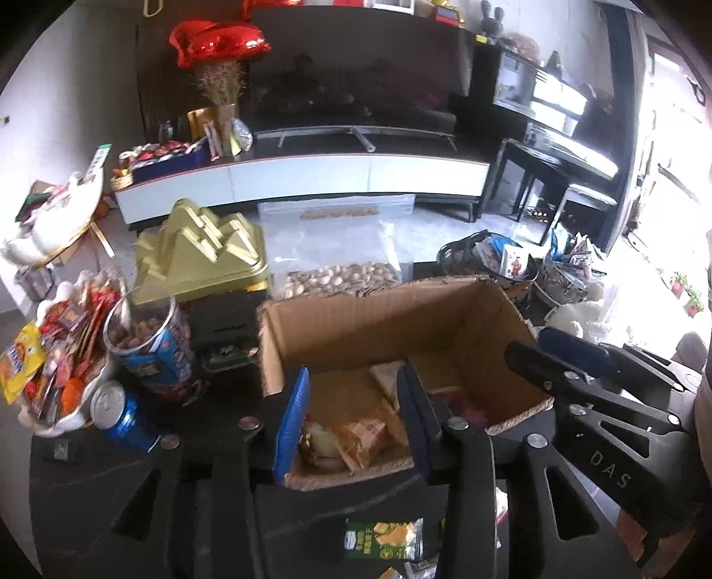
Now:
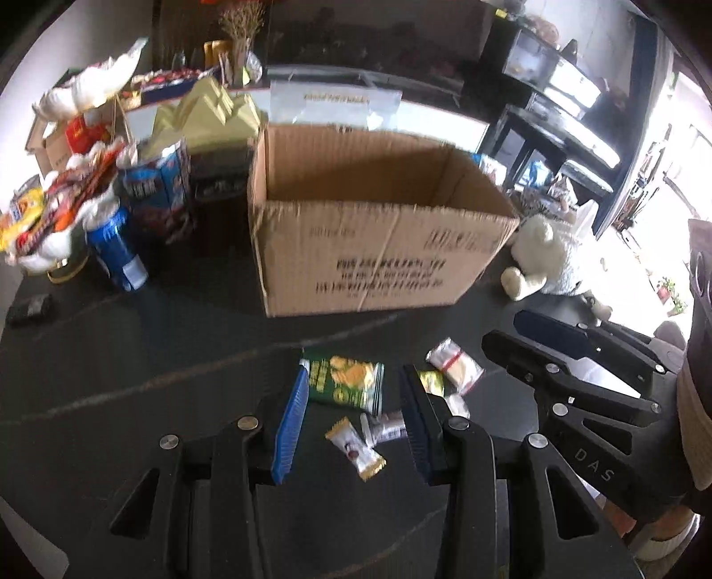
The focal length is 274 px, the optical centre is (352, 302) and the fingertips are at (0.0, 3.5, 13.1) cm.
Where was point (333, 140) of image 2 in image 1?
[349, 307]
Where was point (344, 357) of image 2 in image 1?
[386, 522]
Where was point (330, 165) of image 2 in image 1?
[349, 329]
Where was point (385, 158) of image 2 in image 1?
[410, 309]
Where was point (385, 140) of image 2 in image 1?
[409, 293]
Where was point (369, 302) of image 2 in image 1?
[403, 461]
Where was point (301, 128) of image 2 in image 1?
[310, 303]
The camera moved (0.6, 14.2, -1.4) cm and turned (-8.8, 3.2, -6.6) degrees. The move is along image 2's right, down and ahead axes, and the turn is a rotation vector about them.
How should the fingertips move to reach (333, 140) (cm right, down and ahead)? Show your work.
Same point in image 1: (349, 307)
Lens distortion: too large to triangulate
Depth by eye ~ 26.3 cm
Right of the camera ~ -2.2 cm
Down from the camera ~ -17.8 cm
From the fingertips = (right, down, depth) - fingertips = (-2.2, -17.8, 26.3) - (0.0, 3.5, 13.1) = (-2.2, -21.3, 13.2) cm
Would closing now pinch that exact spot? no
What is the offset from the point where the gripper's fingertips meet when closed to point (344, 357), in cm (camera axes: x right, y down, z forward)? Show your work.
Same point in image 1: (386, 522)
Lens distortion: too large to triangulate
Depth by eye ~ 27.7 cm
Right of the camera = (x - centre x) * depth / focal length = (344 - 352) * 27.7 / 274 = -0.8 cm
Down from the camera = (y - centre y) * depth / focal length = (357 - 302) * 27.7 / 274 = 5.6 cm
From the fingertips = (right, down, depth) - fingertips = (-0.8, 5.6, 27.7) - (0.0, 3.5, 13.1) = (-0.8, 2.1, 14.6) cm
Would closing now pinch that exact spot? no
